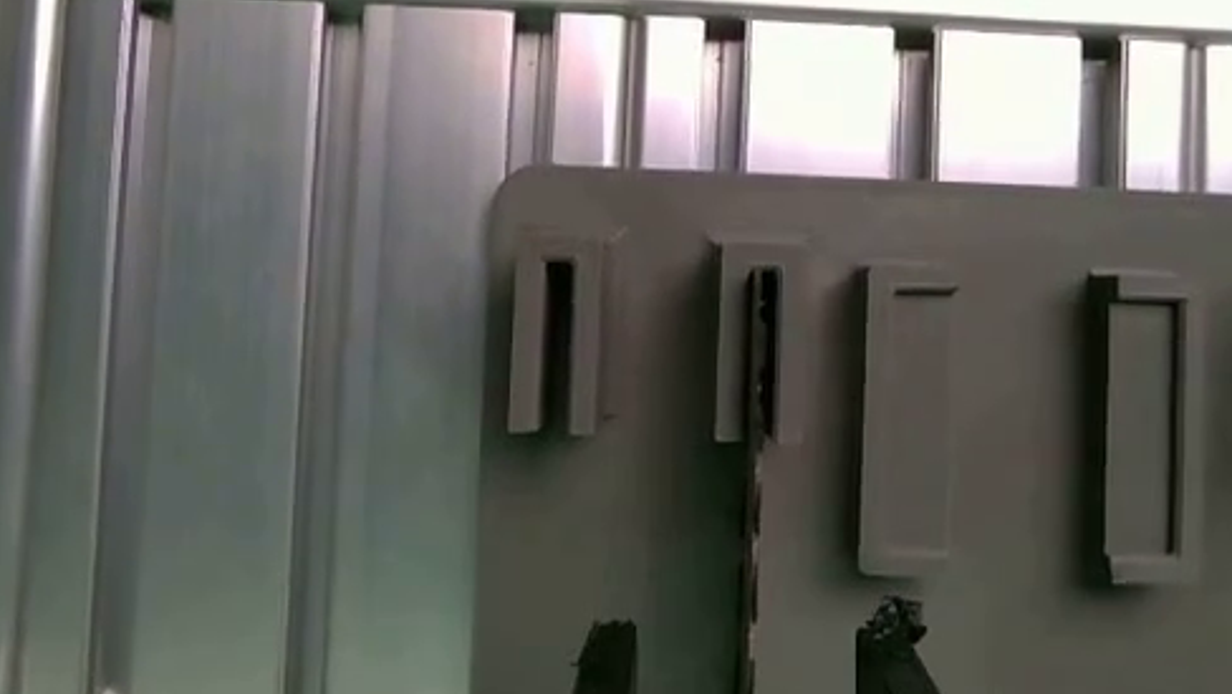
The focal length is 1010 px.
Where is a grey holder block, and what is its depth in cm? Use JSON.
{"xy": [1144, 334], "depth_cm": 19.1}
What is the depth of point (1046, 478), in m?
0.198
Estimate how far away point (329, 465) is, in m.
0.201
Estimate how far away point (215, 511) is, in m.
0.201
